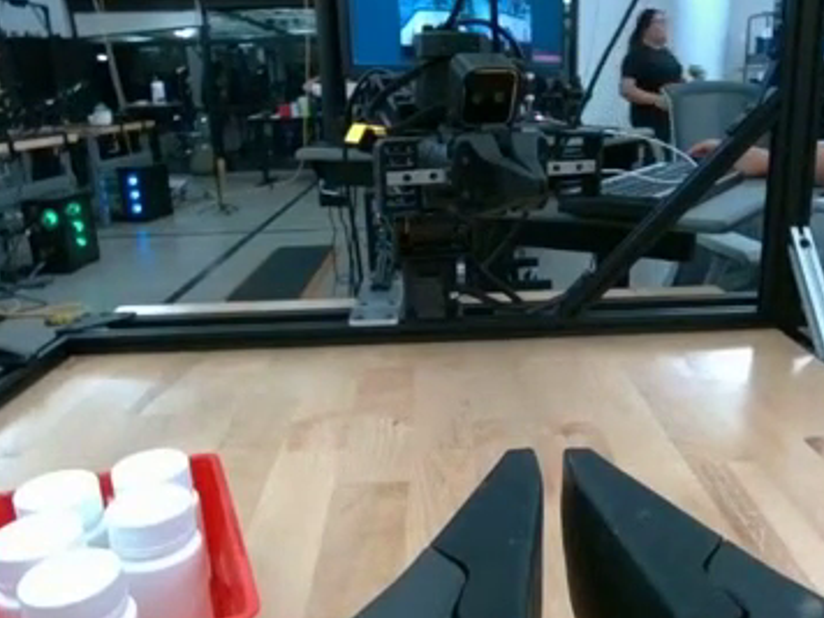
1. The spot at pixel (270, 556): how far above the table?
Approx. 0 mm
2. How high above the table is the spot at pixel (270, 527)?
Approx. 0 mm
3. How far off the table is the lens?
Approx. 252 mm
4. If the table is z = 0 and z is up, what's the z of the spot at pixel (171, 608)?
Approx. 38 mm
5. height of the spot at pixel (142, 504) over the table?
Approx. 78 mm
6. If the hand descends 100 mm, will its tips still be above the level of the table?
Yes
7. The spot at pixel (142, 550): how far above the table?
Approx. 66 mm
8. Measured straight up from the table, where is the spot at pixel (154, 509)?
Approx. 77 mm
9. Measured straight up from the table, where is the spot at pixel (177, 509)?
Approx. 76 mm
